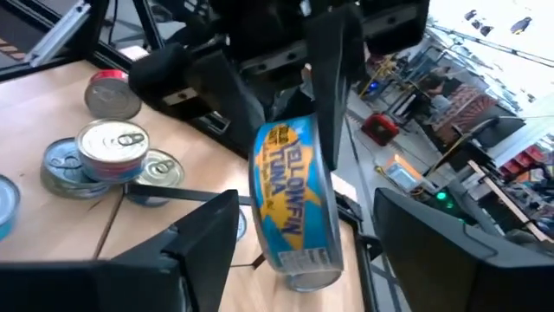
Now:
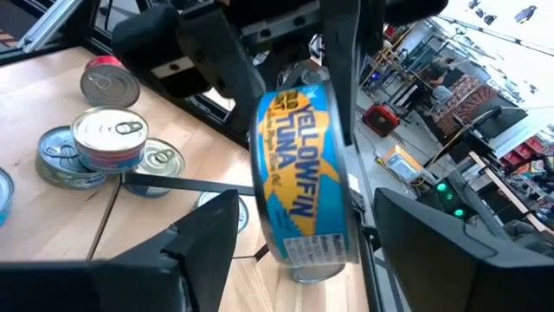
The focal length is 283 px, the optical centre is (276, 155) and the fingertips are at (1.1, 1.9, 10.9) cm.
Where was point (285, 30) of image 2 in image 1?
[279, 64]
